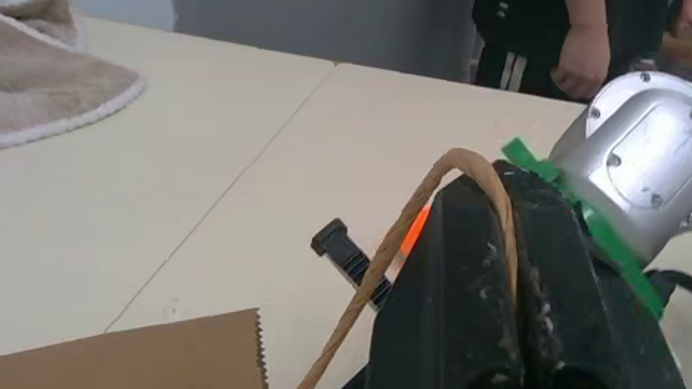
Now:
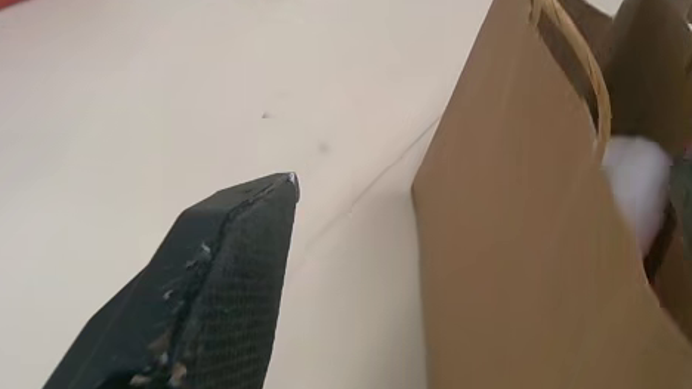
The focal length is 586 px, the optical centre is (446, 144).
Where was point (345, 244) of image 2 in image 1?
out of view
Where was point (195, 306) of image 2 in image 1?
on the gripper
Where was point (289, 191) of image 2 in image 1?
on the gripper
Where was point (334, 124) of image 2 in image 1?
out of view
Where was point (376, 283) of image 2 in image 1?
out of view
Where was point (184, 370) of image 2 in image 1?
on the gripper
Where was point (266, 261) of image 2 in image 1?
on the gripper
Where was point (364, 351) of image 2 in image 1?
out of view
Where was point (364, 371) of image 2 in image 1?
out of view
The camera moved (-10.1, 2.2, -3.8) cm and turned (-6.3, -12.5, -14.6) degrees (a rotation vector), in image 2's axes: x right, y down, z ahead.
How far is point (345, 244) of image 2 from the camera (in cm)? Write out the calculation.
Same point in image 1: out of view, so can't triangulate
Depth by eye ≈ 30.9 cm
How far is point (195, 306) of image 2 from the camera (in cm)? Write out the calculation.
Same point in image 1: it moves with the camera, so can't triangulate
Depth by eye ≈ 6.2 cm
